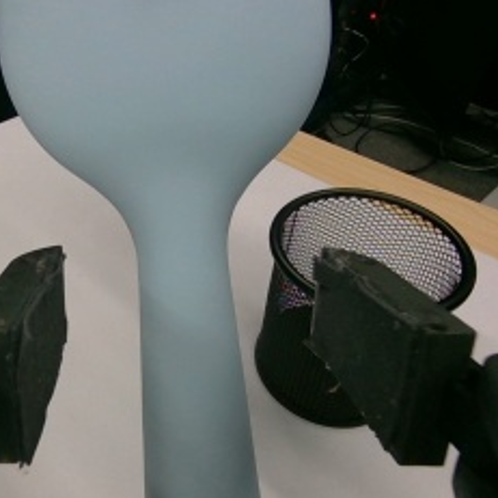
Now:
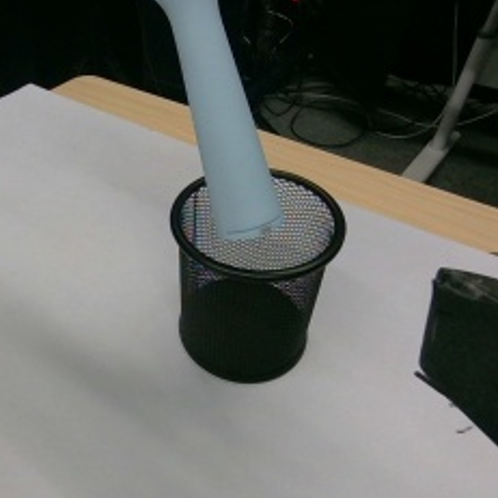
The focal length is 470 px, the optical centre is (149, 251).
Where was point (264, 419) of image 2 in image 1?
[349, 471]
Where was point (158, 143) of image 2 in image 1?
hidden
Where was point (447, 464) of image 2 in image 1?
out of view
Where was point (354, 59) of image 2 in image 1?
[432, 83]
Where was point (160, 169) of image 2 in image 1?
hidden
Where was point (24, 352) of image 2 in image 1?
[87, 361]
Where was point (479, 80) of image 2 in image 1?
out of view
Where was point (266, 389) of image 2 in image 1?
[352, 436]
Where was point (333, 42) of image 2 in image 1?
[410, 63]
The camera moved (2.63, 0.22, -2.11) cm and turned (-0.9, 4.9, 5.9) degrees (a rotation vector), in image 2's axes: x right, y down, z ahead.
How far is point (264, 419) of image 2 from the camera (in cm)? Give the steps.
Match in image 1: (349, 471)
Lens distortion: small
Without the rotation = (349, 471) rotated by (0.9, -4.9, -5.9) degrees = (322, 436)
Parallax in x = 322 − 264 = 58 px
Pixels from centre = 322 − 149 = 173 px
Depth = (focal length × move right − pixels from centre × move ahead) / parallax = (470 × 2.63 − 173 × (-2.11)) / 58 = (1236.1 − (-365.03)) / 58 = 1601.13 / 58 = 27.6 cm
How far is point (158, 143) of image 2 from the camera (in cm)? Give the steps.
Match in image 1: hidden, so can't triangulate
Depth by eye ≈ 48.8 cm
